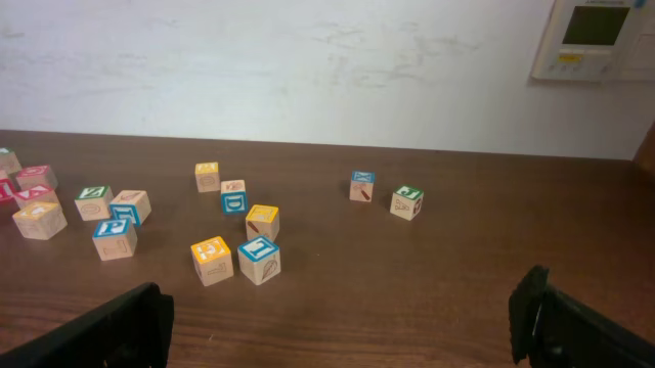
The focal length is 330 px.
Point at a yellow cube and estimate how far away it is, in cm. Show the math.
Location: (212, 260)
Edge pixels: (206, 239), (220, 281)
Span in the image = √((220 − 206)² + (281 − 239)²) = 44 px
Real span ≈ 4.4 cm
Depth = focal length × real span / span in the image = 330 × 4.4 / 44 = 33.0 cm
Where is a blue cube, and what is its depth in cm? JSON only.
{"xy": [258, 259], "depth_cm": 31.6}
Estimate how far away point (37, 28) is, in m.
0.556
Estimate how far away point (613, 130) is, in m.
0.634
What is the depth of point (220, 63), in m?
0.581
